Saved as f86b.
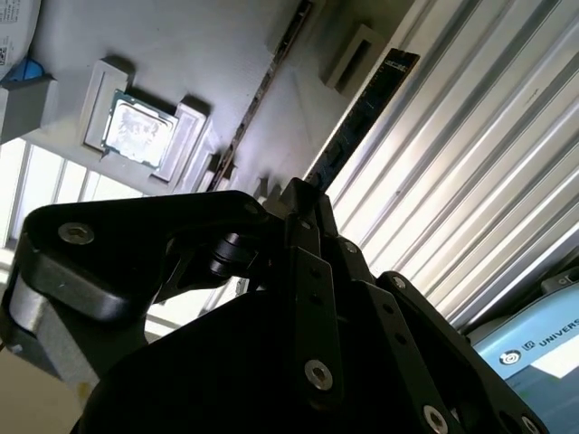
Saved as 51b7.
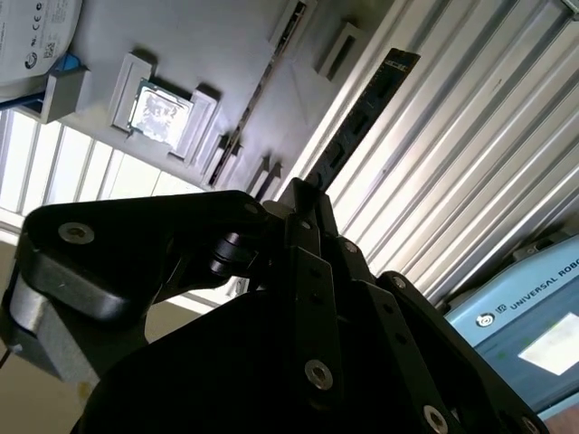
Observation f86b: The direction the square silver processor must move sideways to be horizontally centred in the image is right.
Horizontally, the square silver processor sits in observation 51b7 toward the left.
